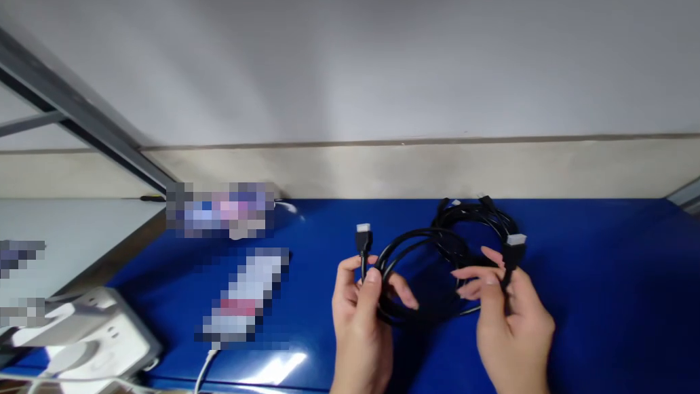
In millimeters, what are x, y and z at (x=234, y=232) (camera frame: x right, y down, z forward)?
(-230, 93, 467)

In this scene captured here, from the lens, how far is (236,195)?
46.4 cm

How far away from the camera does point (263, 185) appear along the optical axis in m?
0.487

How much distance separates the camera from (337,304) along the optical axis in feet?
0.736

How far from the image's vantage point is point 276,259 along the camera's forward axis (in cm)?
40.3

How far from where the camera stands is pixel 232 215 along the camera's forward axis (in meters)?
0.458

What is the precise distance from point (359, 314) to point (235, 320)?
21.0cm

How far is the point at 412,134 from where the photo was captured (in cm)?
35.9

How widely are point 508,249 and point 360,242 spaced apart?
0.501 ft

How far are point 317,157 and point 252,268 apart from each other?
0.288m

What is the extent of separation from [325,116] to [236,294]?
1.373 feet

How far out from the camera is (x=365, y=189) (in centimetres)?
49.5

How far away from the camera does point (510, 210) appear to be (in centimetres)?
44.0

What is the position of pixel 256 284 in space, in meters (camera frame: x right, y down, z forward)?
(-0.156, 0.197, 0.393)

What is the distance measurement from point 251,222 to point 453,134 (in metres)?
0.462

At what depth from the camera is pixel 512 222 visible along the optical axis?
13.12 inches

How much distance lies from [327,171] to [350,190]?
8.3 centimetres

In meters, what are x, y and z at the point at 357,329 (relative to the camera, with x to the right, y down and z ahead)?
(0.008, 0.154, 0.194)
